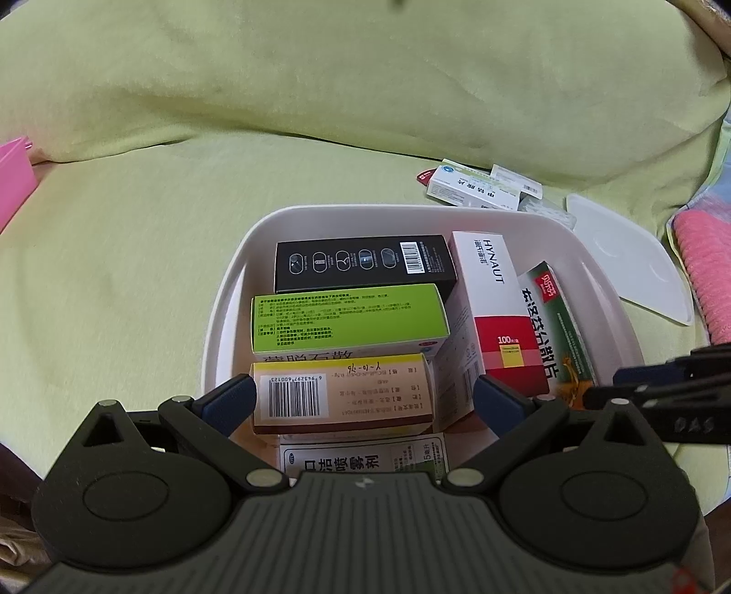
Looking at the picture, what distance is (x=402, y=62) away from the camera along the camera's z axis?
0.38m

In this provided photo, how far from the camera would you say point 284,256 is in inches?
8.89

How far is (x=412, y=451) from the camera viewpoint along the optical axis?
0.21 m

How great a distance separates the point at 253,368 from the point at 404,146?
42.7 centimetres

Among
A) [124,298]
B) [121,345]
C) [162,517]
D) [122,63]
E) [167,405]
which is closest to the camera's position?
[162,517]

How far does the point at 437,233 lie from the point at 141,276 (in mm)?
329

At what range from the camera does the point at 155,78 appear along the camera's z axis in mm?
391

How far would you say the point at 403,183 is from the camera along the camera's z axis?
455 mm

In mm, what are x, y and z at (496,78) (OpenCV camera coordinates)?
(176, -299, 369)

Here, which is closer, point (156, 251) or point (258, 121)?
point (156, 251)

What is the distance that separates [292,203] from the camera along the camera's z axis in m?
0.42

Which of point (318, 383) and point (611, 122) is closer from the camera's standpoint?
point (318, 383)

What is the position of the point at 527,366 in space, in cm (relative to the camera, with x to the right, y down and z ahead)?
(9.8, 4.1, 19.1)

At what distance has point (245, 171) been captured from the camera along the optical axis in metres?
0.46

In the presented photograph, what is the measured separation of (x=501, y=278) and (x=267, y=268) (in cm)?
16.1

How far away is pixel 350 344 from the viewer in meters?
0.20

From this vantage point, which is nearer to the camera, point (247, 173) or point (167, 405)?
point (167, 405)

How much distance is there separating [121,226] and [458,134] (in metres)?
0.50

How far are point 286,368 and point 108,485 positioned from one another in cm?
14.4

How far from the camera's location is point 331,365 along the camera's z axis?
0.633 feet

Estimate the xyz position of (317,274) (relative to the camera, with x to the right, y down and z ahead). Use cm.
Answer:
(-3.2, -1.6, 22.0)

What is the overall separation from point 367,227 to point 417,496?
208 mm

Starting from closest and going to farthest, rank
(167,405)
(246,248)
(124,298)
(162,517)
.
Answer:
(162,517)
(167,405)
(246,248)
(124,298)
